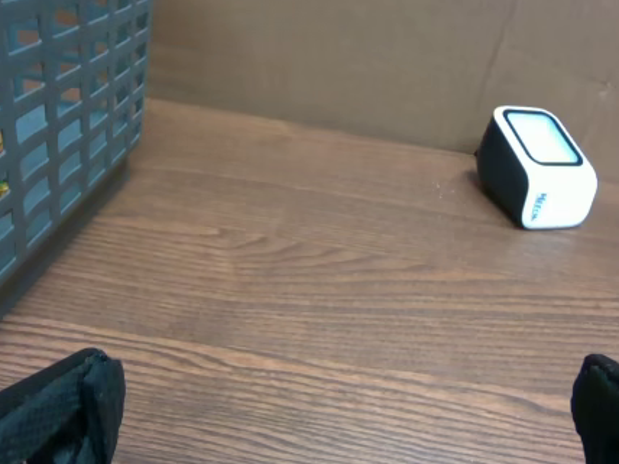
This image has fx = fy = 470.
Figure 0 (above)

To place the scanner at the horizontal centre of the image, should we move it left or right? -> left
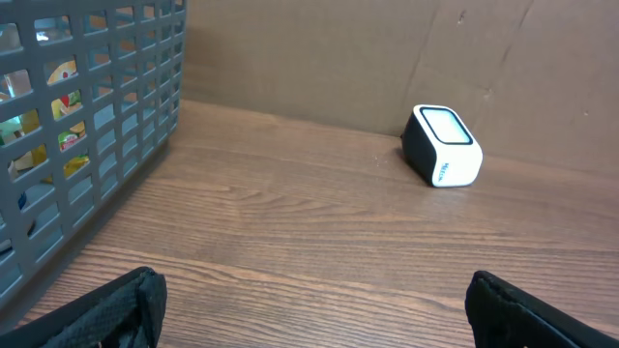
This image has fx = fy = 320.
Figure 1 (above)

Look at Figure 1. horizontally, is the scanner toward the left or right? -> right
